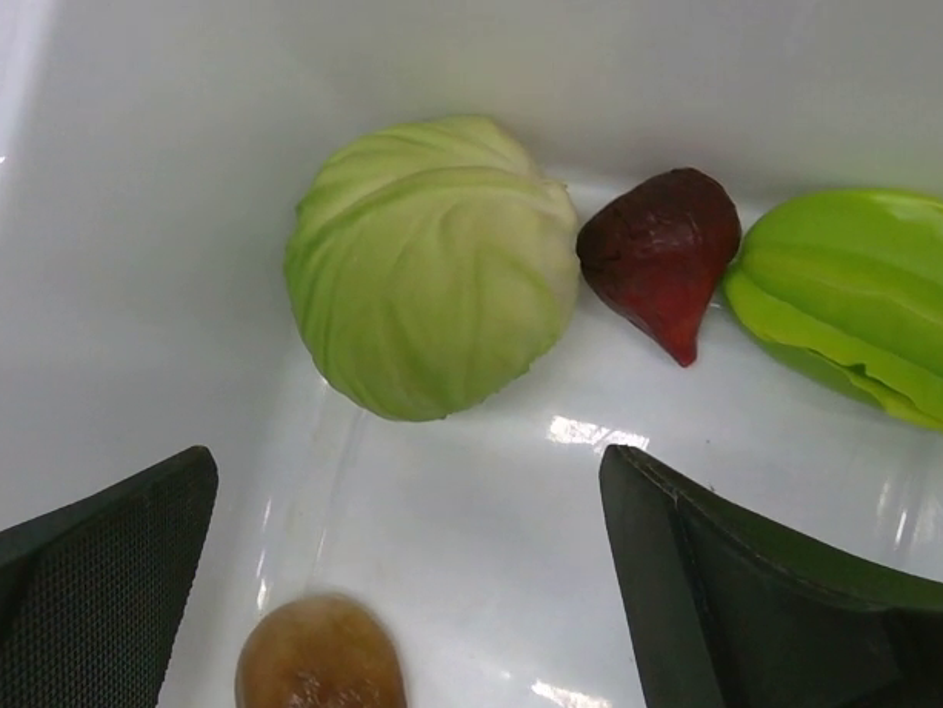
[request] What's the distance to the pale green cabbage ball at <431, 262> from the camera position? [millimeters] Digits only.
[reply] 186
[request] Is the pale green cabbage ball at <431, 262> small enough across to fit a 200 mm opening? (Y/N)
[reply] Y.
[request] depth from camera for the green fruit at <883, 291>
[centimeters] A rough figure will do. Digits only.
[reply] 18
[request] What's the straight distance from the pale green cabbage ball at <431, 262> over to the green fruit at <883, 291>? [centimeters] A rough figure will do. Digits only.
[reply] 12
